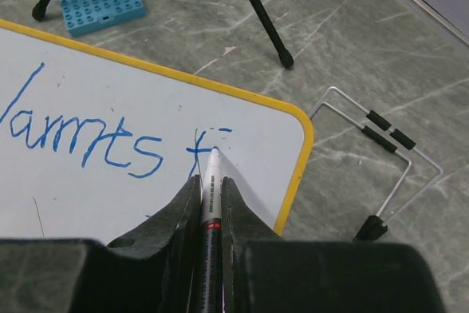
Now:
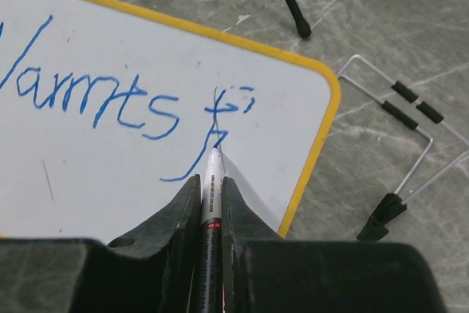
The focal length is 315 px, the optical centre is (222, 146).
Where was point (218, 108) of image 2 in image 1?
[199, 148]
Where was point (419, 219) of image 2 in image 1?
[401, 239]
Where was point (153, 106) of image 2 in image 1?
[138, 146]
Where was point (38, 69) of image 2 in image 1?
[30, 112]
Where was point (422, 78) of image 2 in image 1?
[399, 104]
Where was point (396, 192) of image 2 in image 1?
[378, 214]
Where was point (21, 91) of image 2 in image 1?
[15, 132]
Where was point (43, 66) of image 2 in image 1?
[35, 109]
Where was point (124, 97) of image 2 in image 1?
[110, 137]
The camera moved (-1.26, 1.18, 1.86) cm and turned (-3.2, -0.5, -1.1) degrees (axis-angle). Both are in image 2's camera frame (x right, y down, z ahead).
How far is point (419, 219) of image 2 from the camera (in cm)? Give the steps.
Match in image 1: (401, 239)
Lens distortion: small
Corrected for the turn = (401, 239) rotated by (3.2, 0.5, 1.1) degrees = (400, 224)
Disparity in x = 400 - 419 = -19 px
Pixels from centre = 400 - 222 = 178 px
Depth = (focal length * move right - pixels from centre * move ahead) / disparity = (315 * (-1.26) - 178 * 1.86) / (-19) = (-396.9 - 331.08) / (-19) = -727.98 / (-19) = 38.3 cm
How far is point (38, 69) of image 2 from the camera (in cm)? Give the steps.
Match in image 1: (30, 112)
Lens distortion: small
Corrected for the turn = (30, 112) rotated by (3.2, 0.5, 1.1) degrees = (33, 91)
Disparity in y = 91 - 69 = 22 px
Pixels from centre = 91 - 146 = -55 px
Depth = (focal length * move down - pixels from centre * move ahead) / disparity = (315 * 1.18 - (-55) * 1.86) / 22 = (371.7 - (-102.3)) / 22 = 474 / 22 = 21.5 cm
